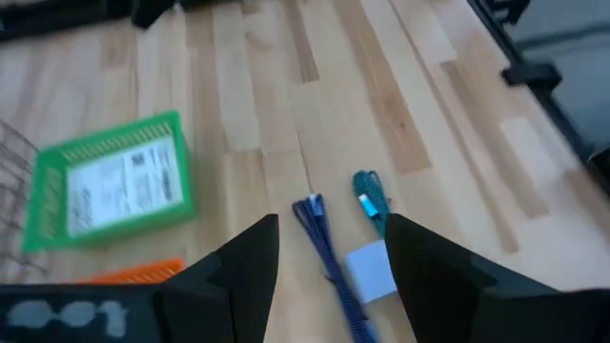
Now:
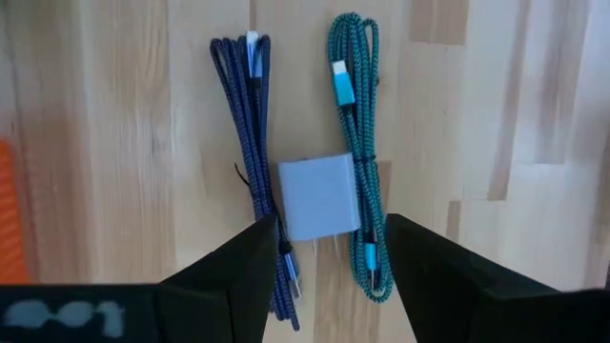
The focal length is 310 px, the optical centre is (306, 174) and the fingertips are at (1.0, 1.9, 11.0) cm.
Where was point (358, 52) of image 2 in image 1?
[370, 187]
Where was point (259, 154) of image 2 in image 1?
[331, 255]
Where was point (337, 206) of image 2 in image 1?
[382, 272]
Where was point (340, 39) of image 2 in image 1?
[359, 184]
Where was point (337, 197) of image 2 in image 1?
[383, 266]
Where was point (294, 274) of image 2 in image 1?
[375, 336]
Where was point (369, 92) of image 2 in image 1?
[384, 205]
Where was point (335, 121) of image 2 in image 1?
[370, 227]
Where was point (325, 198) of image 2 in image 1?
[375, 268]
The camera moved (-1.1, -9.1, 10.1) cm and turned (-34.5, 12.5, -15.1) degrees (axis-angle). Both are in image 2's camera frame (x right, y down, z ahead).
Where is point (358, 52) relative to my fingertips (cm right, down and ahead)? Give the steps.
Same point in image 1: (370, 187)
Lens distortion: small
With the camera's turn undone = (370, 187) rotated by (34.5, -12.5, 15.1) degrees = (326, -6)
Shift in y = -6 - 52 = -58 px
Pixels from centre = -6 - 174 = -180 px
Depth = (focal length · move down - pixels from centre · move ahead) / shift = (310 · (-9.1) - (-180) · 10.1) / (-58) = (-2821 - (-1818)) / (-58) = -1003 / (-58) = 17.3 cm
Right of the camera = (x - centre x) · depth / focal length = (358 - 306) · 17.3 / 310 = 2.9 cm
Down from the camera = (y - centre y) · depth / focal length = (52 - 174) · 17.3 / 310 = -6.8 cm
Offset = (right, down, depth) - fingertips = (2.9, -6.8, 17.3) - (1.0, 1.9, 11.0) = (1.9, -8.7, 6.3) cm
Between the fingers? no
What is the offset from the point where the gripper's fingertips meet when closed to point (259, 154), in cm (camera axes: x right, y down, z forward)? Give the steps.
Same point in image 1: (331, 255)
Lens distortion: small
With the camera's turn undone = (331, 255) rotated by (34.5, -12.5, 15.1) degrees = (265, 58)
Shift in y = 58 - 154 = -96 px
Pixels from centre = 58 - 174 = -116 px
Depth = (focal length · move down - pixels from centre · move ahead) / shift = (310 · (-9.1) - (-116) · 10.1) / (-96) = (-2821 - (-1171.6)) / (-96) = -1649.4 / (-96) = 17.2 cm
Right of the camera = (x - centre x) · depth / focal length = (259 - 306) · 17.2 / 310 = -2.6 cm
Down from the camera = (y - centre y) · depth / focal length = (154 - 174) · 17.2 / 310 = -1.1 cm
Offset = (right, down, depth) - fingertips = (-2.6, -1.1, 17.2) - (1.0, 1.9, 11.0) = (-3.6, -3.0, 6.2) cm
Between the fingers? no
